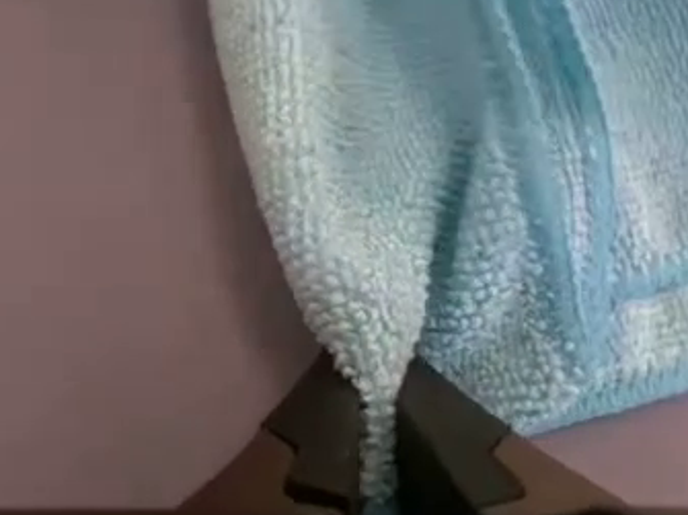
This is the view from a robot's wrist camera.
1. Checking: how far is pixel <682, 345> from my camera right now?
12.2 centimeters from the camera.
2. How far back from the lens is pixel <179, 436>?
The depth is 10.6 centimeters.
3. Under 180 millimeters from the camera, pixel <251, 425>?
Yes
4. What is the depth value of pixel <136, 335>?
Pixel <136, 335> sits about 10.8 centimeters away.
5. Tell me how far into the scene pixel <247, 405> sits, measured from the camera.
Depth: 10.9 centimeters.
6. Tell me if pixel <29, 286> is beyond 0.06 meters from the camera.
Yes
